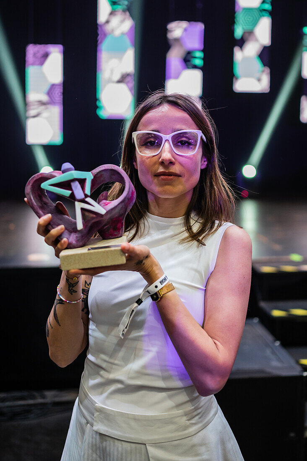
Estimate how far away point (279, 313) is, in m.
2.39
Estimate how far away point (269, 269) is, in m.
2.58
